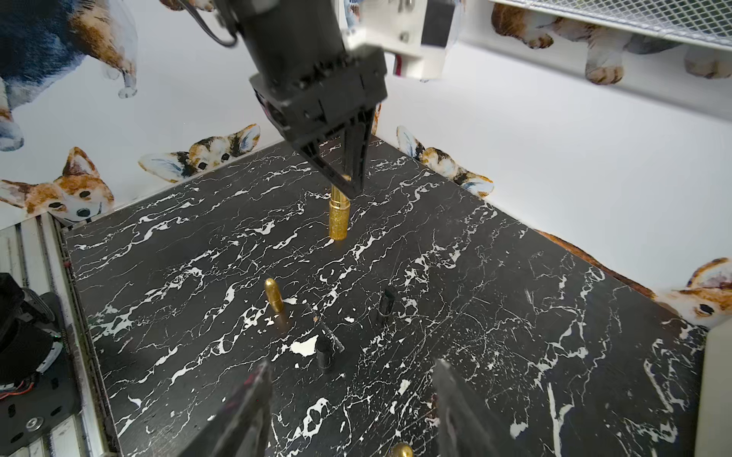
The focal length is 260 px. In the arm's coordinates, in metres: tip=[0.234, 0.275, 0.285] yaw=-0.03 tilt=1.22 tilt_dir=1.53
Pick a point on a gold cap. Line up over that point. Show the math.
Gold cap: at (270, 284)
Where the gripper would land: (347, 452)
Offset right in the picture ≈ -0.111 m
Offset up in the picture ≈ 0.161 m
Picture right, in the arm's axes = (cos(yaw), sin(yaw)) = (cos(-0.03), sin(-0.03)) = (1.000, -0.030)
Picture up, in the arm's axes = (-sin(yaw), cos(yaw)) = (0.030, 1.000)
Move = offset right · picture right + offset up · picture up = -0.111 · (1.000, -0.030) + 0.161 · (0.030, 1.000) = (-0.106, 0.164) m
Goal = tip + move = (0.234, 0.275) + (-0.106, 0.164) = (0.128, 0.439) m
Distance to move = √((-0.106)² + 0.164²) = 0.195 m
Lined up already (within 0.02 m)? 0.195 ≥ 0.02, so no
